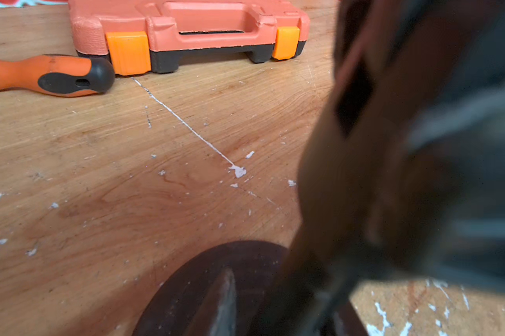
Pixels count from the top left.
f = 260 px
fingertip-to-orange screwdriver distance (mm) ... 239
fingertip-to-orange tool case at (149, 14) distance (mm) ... 262
